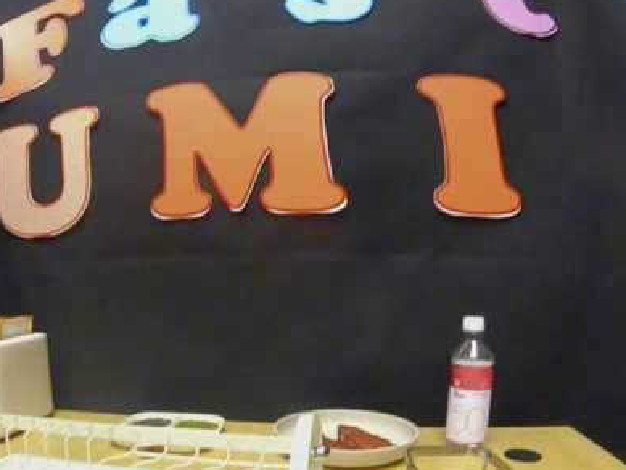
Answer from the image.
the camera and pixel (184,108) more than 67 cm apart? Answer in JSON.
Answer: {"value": true}
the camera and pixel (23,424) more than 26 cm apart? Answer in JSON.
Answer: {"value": true}
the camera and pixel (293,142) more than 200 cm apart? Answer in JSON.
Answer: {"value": false}
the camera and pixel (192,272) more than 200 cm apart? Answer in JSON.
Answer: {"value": false}
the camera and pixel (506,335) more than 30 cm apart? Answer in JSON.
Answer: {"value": true}
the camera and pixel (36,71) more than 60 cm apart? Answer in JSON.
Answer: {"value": true}
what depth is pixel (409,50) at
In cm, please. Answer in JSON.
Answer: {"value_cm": 91.5}
